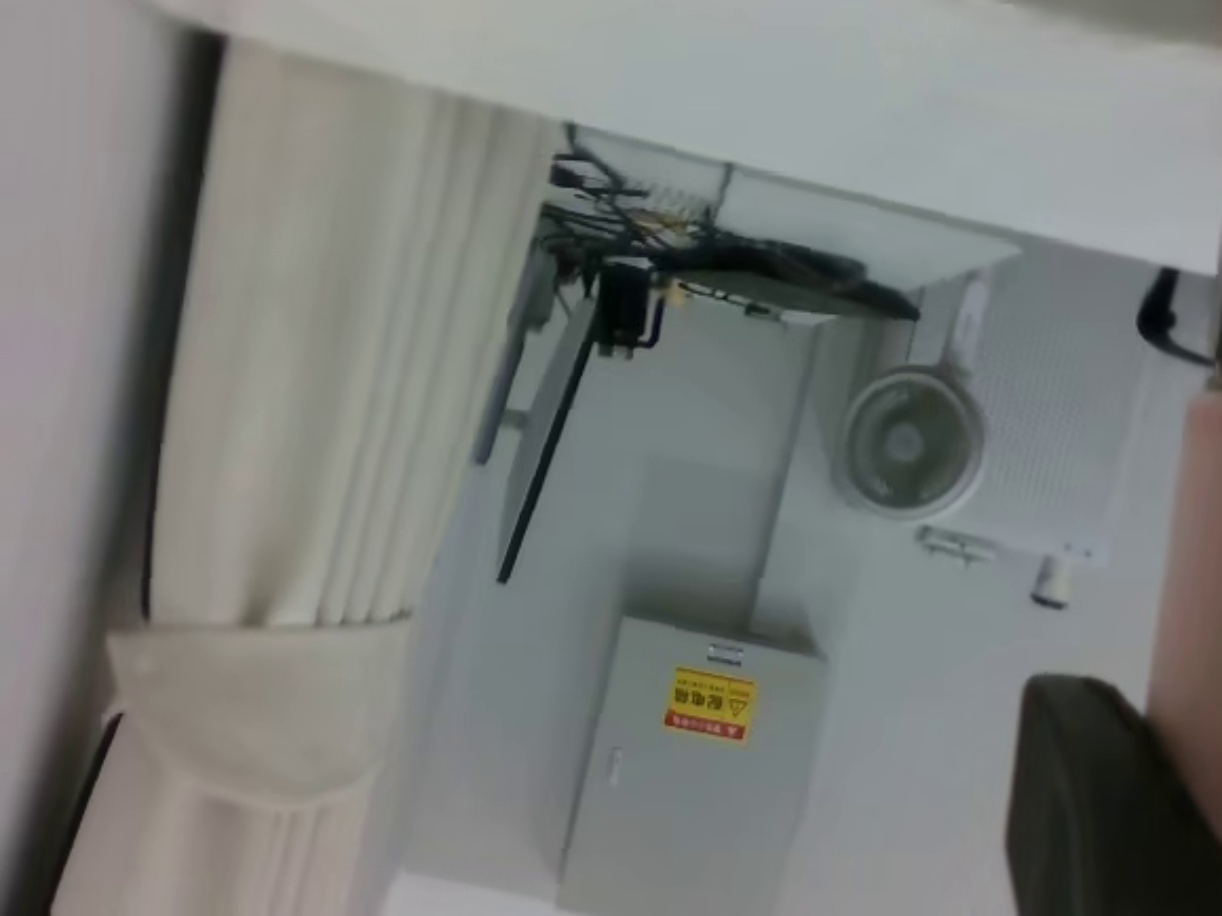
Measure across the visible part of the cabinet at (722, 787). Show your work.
True size ≈ 56.6 cm
Edge pixels: (590, 756), (802, 806)
Size in the image = √((802 - 590)² + (806 - 756)²) = 218 px
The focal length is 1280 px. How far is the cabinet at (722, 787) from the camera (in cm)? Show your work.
Depth = focal length × true size / size in the image = 1280 × 56.6 / 218 = 332.3 cm
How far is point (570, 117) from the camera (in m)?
0.70
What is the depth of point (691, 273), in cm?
188.4
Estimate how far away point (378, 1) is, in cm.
55.6
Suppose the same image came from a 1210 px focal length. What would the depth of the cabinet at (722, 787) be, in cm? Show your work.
Depth = focal length × true size / size in the image = 1210 × 56.6 / 218 = 314.2 cm
